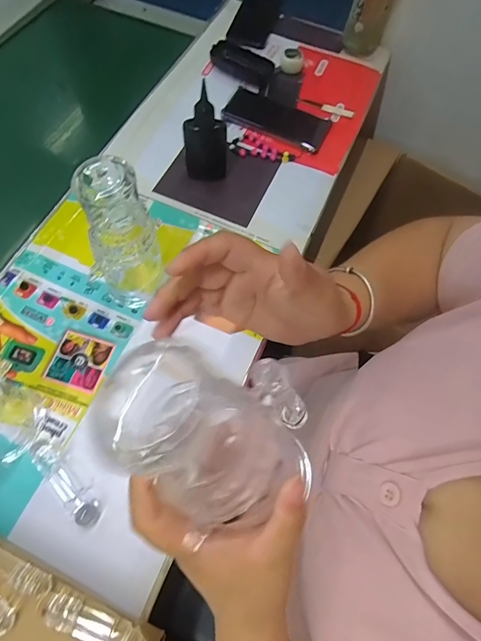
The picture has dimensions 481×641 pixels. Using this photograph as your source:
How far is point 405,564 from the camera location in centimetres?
22.4

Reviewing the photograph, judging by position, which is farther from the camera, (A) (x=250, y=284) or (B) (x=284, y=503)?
(A) (x=250, y=284)

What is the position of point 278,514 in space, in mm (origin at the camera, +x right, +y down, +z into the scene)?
(21, 108, 212)

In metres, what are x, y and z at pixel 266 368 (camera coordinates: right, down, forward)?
(0.017, 0.031, 0.251)

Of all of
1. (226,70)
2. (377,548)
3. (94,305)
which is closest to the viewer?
(377,548)

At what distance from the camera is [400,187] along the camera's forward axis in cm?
82.8

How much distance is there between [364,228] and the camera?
3.077 feet

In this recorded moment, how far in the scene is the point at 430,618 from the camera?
20.2 centimetres

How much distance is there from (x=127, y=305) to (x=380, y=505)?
0.344m

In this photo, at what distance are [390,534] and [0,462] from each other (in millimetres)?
373

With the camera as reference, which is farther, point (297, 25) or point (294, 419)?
point (297, 25)

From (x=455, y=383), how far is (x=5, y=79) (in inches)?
37.30

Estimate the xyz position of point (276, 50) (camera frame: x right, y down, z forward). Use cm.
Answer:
(6.5, -49.1, 68.8)

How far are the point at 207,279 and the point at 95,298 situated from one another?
10.35 inches

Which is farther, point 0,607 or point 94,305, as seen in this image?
point 94,305

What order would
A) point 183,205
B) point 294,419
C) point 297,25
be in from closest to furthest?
point 294,419 → point 183,205 → point 297,25

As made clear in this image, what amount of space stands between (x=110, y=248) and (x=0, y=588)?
1.045ft

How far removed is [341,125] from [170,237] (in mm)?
339

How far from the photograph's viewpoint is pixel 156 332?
0.804ft

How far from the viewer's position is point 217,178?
55.9 cm

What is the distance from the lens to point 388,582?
22.6 centimetres

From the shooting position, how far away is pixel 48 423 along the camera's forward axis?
402 millimetres

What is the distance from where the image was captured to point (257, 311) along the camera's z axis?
0.280m
